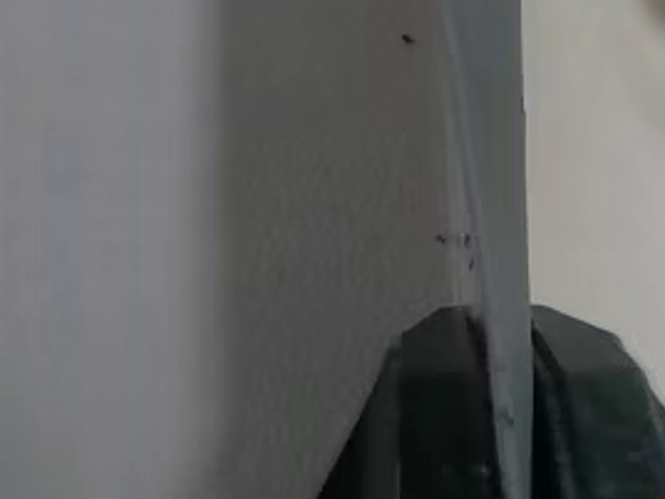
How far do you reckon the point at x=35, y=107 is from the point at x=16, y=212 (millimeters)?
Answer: 14
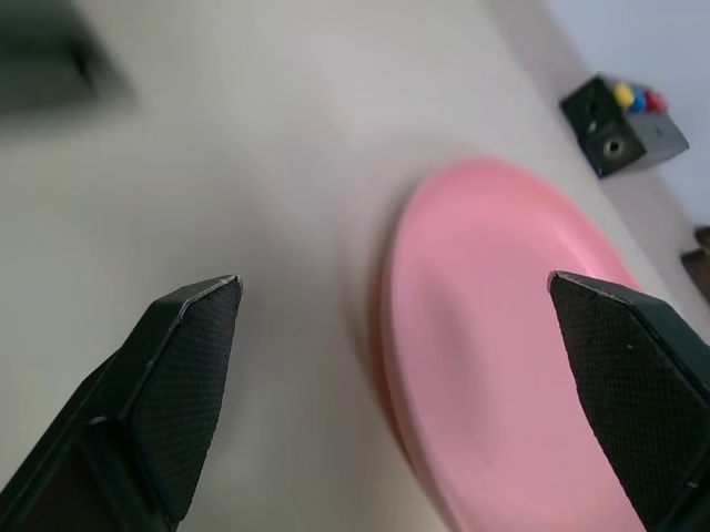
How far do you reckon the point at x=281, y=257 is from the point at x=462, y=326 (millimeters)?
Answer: 90
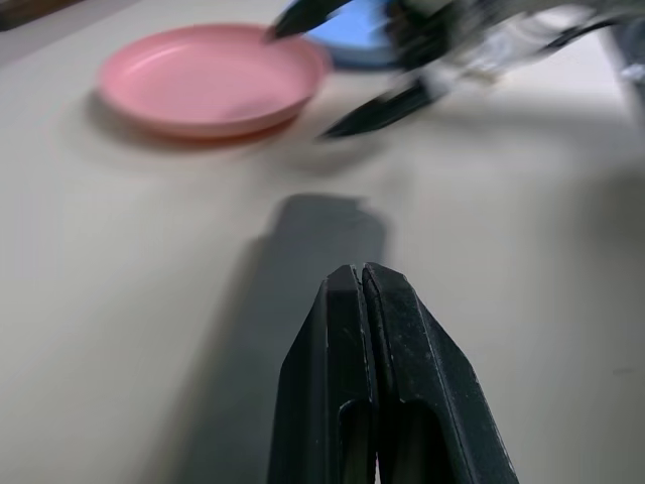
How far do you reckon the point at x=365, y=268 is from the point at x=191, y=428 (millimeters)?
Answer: 125
